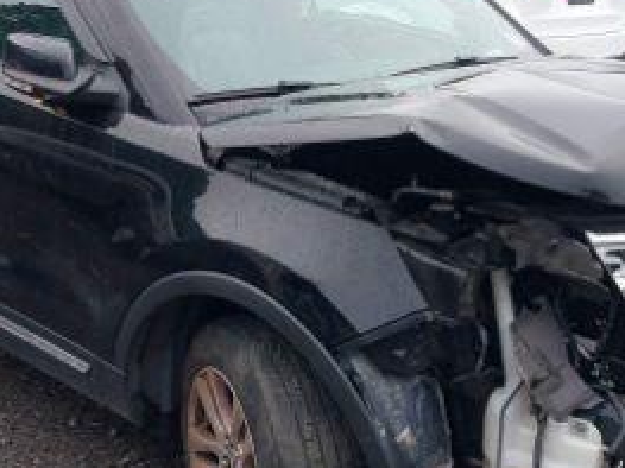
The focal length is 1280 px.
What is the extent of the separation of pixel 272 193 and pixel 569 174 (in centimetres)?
81

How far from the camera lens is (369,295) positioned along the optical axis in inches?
121

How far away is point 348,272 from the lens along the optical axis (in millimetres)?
3108

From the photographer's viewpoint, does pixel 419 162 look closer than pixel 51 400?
Yes

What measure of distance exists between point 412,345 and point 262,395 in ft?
1.49

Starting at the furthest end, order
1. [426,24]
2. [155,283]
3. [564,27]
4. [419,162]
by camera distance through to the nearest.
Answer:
[564,27], [426,24], [155,283], [419,162]

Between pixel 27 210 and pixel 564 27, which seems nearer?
pixel 27 210

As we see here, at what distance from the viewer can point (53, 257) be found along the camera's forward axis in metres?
3.93

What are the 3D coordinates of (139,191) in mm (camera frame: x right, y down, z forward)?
(-488, -120, 3578)

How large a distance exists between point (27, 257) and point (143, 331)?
0.62m

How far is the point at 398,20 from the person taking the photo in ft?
14.2

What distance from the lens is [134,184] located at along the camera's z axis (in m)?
3.59

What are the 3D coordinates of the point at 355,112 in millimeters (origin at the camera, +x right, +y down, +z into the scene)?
(108, -310, 3264)

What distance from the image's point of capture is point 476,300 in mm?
3073

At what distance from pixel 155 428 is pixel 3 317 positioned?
706 mm

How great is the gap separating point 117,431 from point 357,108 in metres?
1.75

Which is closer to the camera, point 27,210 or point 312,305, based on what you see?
point 312,305

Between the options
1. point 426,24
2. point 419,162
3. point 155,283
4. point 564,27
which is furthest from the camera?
point 564,27

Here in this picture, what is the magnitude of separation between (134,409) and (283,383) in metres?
0.70

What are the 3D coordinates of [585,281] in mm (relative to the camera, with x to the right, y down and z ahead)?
(634, 110, 3008)

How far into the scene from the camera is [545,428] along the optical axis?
312cm

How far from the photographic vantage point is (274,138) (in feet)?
10.6

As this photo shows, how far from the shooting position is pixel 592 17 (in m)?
8.37
